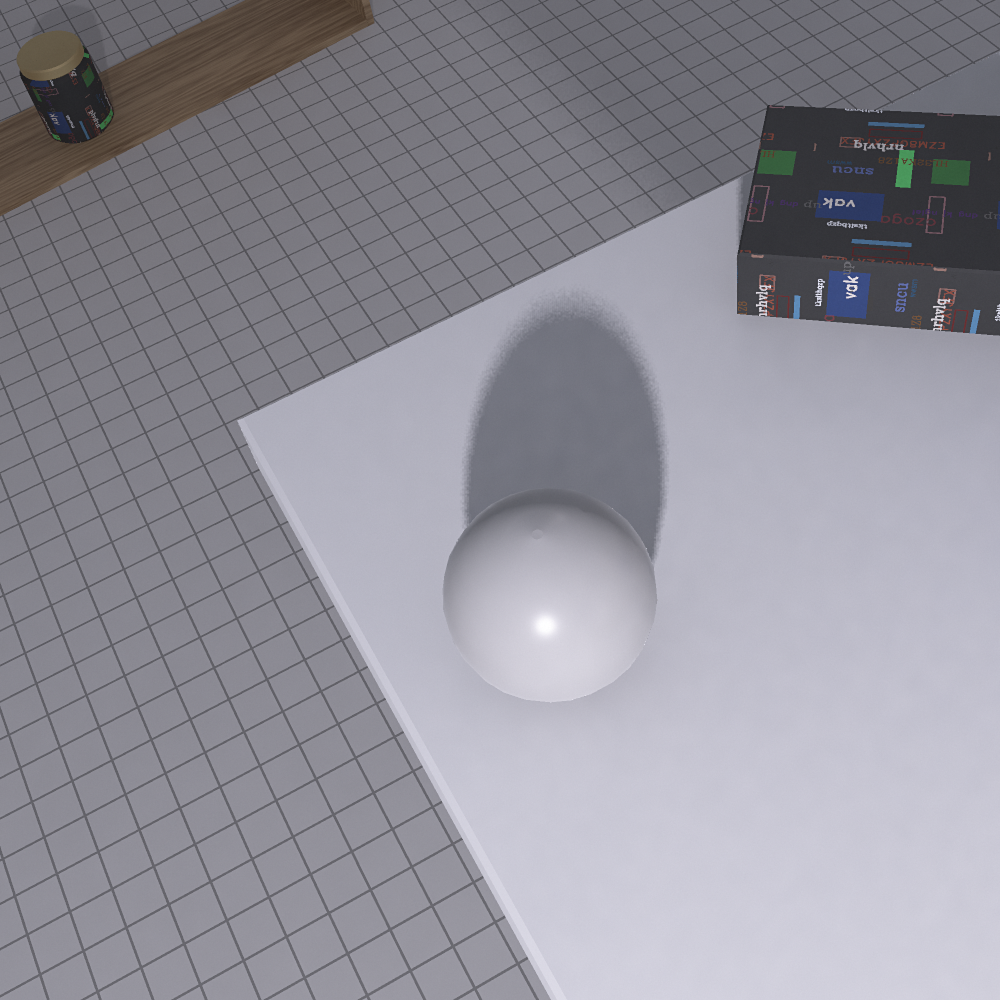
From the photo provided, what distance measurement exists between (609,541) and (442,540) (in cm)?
8.2

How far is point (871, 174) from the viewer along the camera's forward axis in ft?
1.485

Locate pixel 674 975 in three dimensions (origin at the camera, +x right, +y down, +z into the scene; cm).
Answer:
(4.2, 11.5, 34.3)

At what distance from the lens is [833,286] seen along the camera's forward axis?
0.442 meters

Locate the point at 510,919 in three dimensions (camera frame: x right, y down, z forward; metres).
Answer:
(0.003, 0.109, 0.368)

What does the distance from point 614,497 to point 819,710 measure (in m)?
0.091

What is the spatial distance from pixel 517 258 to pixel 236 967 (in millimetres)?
806

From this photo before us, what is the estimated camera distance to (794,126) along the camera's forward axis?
470 millimetres

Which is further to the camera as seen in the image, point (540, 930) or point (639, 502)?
point (639, 502)

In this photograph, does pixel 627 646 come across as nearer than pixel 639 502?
Yes

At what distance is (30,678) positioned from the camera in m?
1.337

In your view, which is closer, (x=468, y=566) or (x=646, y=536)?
(x=468, y=566)

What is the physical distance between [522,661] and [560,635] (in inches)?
0.49

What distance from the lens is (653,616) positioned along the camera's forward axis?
0.370 metres

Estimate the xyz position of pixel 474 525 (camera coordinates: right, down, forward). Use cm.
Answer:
(-0.7, 0.7, 36.8)

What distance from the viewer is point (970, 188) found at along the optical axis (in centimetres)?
44.3

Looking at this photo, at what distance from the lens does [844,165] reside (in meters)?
0.457

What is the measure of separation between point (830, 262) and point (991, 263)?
0.154ft

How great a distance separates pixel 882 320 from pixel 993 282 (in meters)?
0.037

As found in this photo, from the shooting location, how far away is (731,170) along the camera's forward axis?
160.8cm

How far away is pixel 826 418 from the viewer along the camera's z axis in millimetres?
434
